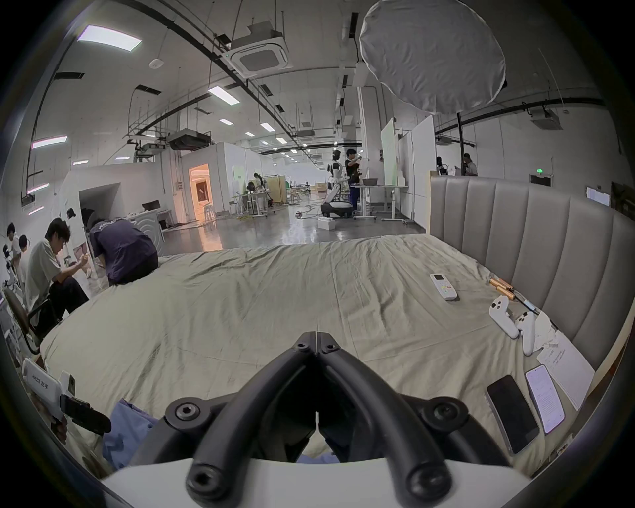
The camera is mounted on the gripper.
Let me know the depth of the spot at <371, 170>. Maybe 510.6 centimetres.
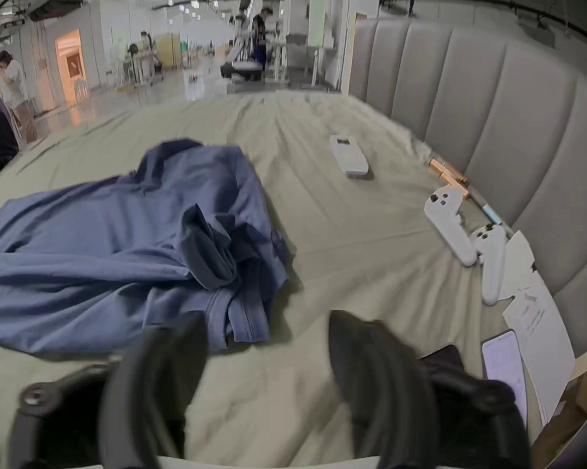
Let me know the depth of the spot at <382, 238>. Maybe 26.9 centimetres.
